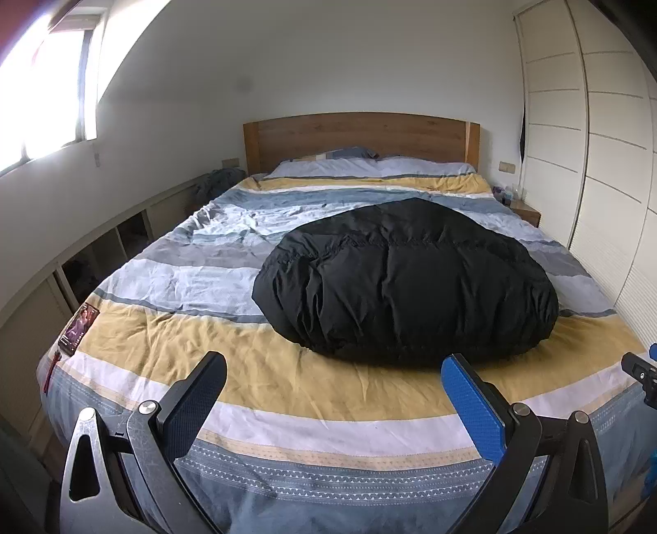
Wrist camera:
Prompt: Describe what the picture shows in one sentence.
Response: A wide-angle view of a bedroom shows a bed with striped bedding and a puffy black item lying on it, with gripper jaws in the foreground.

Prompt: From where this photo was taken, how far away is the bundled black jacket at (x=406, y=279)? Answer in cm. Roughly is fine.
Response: 34

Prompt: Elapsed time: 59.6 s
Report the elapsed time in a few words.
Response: 59.6 s

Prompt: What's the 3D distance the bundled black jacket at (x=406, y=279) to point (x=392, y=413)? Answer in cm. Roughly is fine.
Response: 18

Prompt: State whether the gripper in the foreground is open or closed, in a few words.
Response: It is open.

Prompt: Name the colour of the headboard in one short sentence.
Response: The headboard is brown.

